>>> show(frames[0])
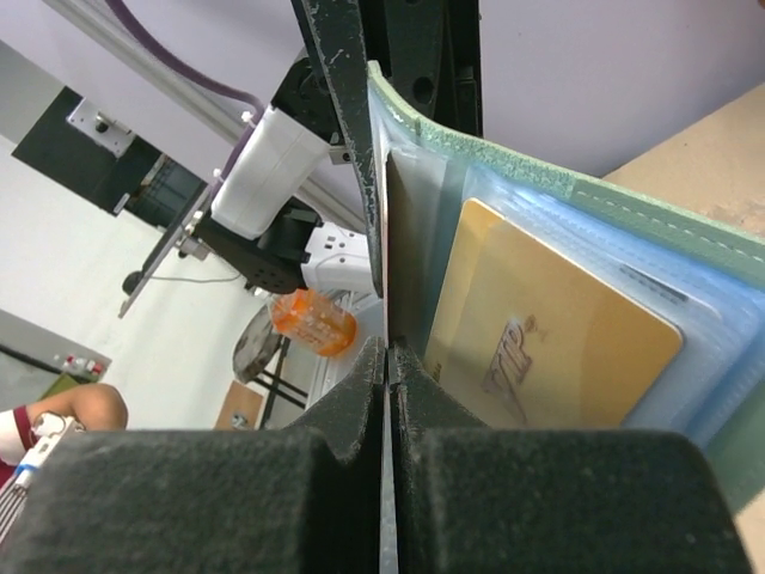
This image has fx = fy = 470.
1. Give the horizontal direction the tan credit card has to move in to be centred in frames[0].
left
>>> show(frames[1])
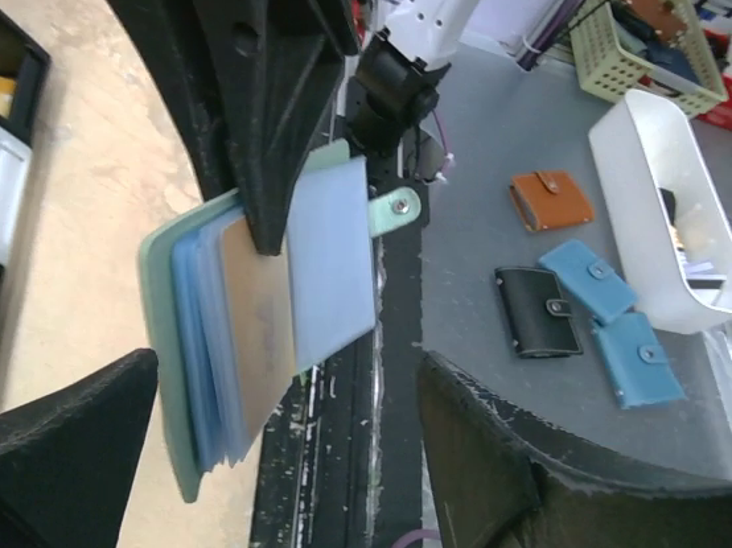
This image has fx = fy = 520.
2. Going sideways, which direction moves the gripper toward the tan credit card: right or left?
left
